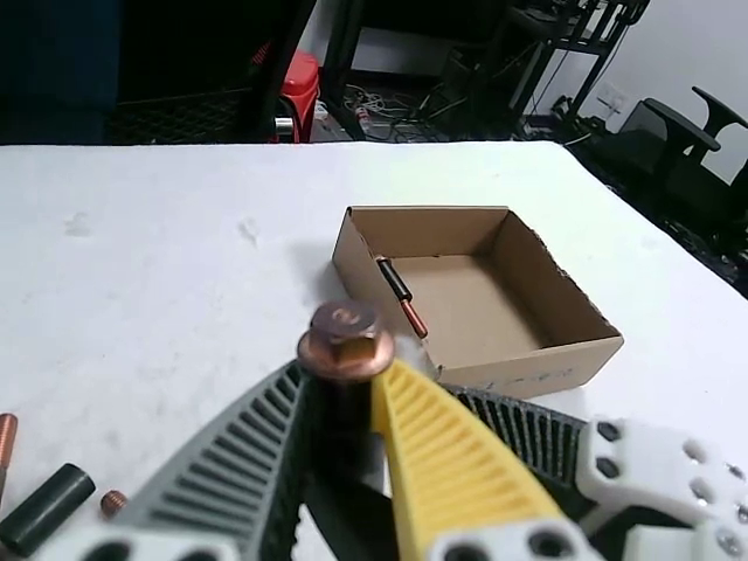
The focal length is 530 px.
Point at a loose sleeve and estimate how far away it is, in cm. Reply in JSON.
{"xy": [48, 507], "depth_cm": 19.3}
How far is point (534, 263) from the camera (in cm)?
38.5
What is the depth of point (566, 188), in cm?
54.8
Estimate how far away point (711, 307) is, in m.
0.47
